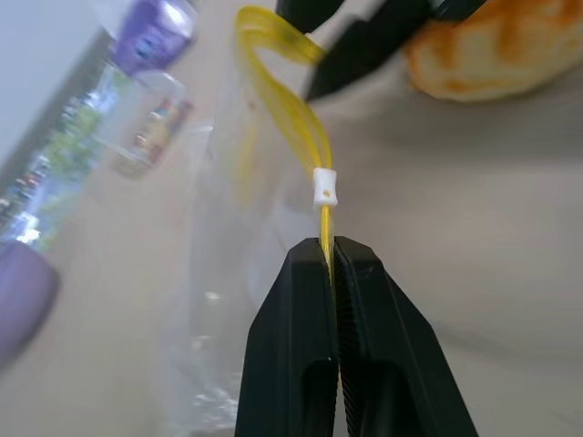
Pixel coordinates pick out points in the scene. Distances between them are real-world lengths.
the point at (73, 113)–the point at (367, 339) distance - 27 inches.
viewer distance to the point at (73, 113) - 24 inches.
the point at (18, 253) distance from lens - 13 inches.
